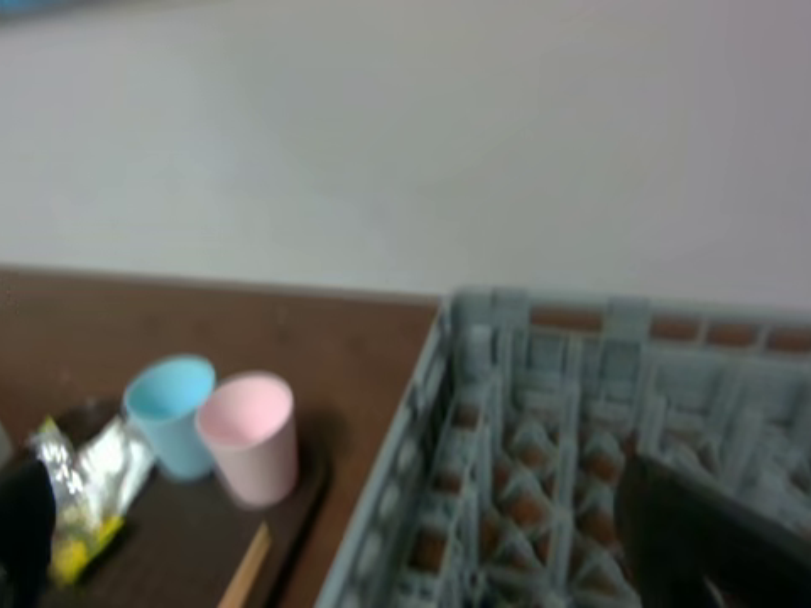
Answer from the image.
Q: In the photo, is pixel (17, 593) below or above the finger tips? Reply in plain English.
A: Pixel (17, 593) appears below the finger tips in the photo.
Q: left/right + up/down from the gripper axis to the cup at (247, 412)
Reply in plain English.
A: Move the gripper 7.6 centimetres to the left and 20.0 centimetres down.
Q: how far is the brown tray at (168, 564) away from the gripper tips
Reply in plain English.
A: 37.8 centimetres from the fingertips.
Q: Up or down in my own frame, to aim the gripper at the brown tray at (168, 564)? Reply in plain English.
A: Go down.
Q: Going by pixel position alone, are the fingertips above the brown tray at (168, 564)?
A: Yes.
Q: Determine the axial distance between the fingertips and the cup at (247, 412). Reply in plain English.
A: 30.1 centimetres ahead.
